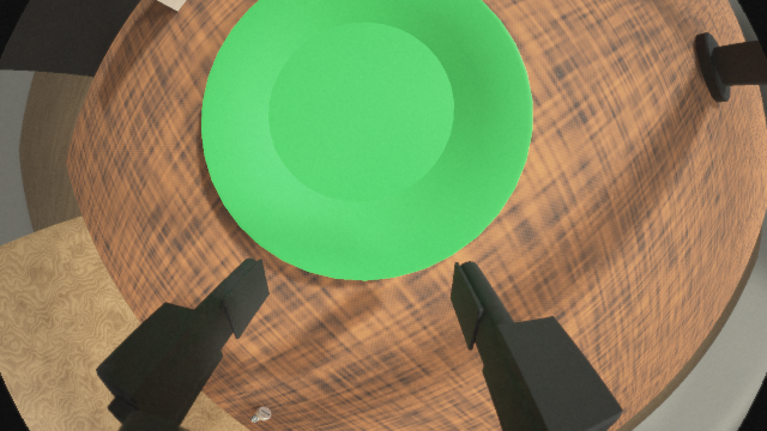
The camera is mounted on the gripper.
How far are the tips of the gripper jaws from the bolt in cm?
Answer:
21.9
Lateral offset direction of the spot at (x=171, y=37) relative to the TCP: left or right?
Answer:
left
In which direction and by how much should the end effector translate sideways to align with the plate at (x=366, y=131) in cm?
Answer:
right by 0.2
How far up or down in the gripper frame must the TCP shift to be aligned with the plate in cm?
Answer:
up by 6.3
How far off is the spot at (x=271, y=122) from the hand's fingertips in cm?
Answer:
10.0
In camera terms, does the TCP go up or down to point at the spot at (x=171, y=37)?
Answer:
up
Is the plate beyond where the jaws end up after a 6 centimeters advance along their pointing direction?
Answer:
Nope.
